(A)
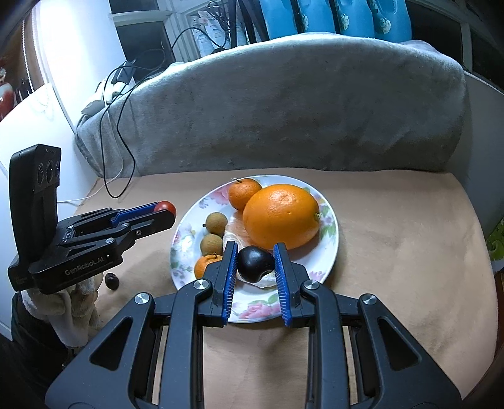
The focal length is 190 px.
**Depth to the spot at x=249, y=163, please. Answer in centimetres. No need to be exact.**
Looks like 31 cm.

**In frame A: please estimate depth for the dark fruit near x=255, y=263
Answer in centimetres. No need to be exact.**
It's roughly 11 cm from the lens.

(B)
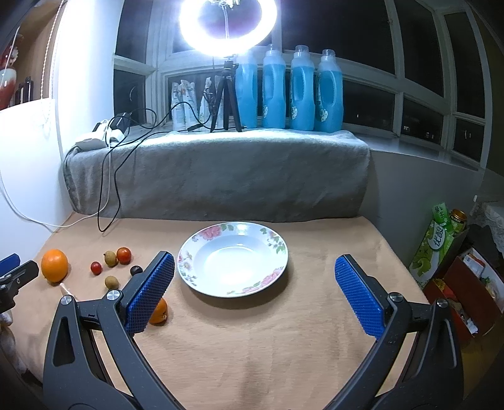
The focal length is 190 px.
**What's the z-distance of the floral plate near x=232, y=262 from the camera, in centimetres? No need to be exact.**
32 cm.

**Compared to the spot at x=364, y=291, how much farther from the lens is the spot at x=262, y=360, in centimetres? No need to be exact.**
Close to 9 cm.

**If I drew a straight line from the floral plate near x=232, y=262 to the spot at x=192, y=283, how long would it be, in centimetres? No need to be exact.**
My estimate is 9 cm.

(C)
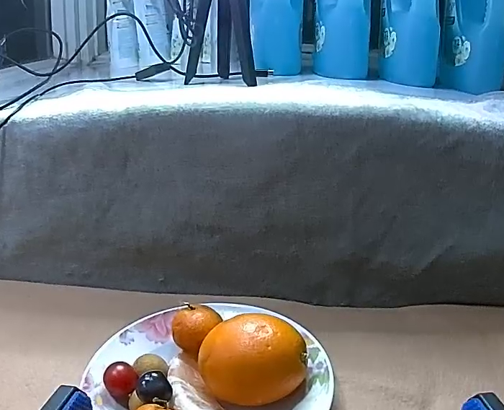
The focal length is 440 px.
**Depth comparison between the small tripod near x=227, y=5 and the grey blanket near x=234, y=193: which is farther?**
I'd go with the small tripod.

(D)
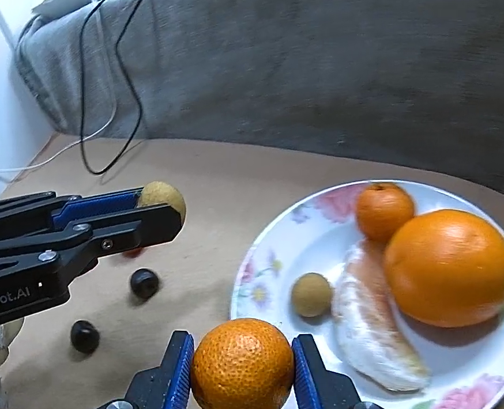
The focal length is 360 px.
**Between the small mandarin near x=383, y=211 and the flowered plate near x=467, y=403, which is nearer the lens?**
The nearer one is the flowered plate.

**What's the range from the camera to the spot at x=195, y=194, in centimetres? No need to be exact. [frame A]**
Depth: 30 cm.

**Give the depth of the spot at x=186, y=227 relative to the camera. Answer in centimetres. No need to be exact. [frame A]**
The camera is 22 cm from the spot at x=186, y=227.

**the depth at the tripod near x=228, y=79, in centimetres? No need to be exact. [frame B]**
It's about 44 cm away.

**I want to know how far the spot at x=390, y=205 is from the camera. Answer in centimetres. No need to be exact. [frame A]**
Depth: 20 cm.

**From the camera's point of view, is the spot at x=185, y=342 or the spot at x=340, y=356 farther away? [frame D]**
The spot at x=340, y=356 is deeper.

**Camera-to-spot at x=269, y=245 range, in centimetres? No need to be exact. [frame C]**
Looks like 40 cm.

